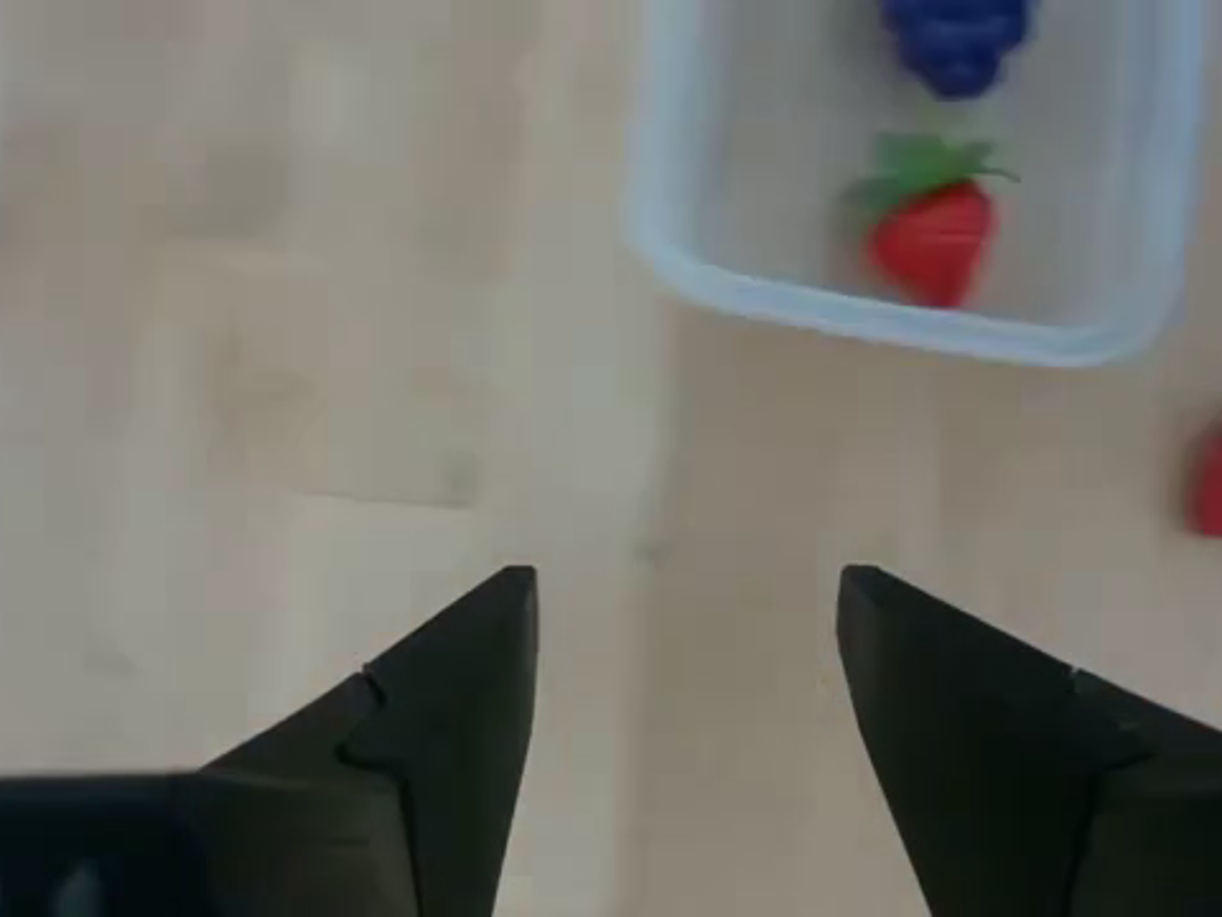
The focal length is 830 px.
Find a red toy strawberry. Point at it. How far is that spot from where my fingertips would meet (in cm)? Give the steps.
Where the fingertips would meet: pixel (696, 612), depth ≈ 11.0 cm
Red toy strawberry: pixel (922, 202), depth ≈ 20.7 cm
Forward = object depth − fingertip depth = 20.7 − 11.0 = 9.7 cm
Right of the fingertips ≈ 6.6 cm
Down from the fingertips ≈ -8.6 cm
Distance = √(forward² + right² + down²) = √(9.7² + 6.6² + (-8.6)²) = 14.5 cm
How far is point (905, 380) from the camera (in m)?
0.227
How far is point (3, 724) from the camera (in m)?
0.206
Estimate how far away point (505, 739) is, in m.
0.086
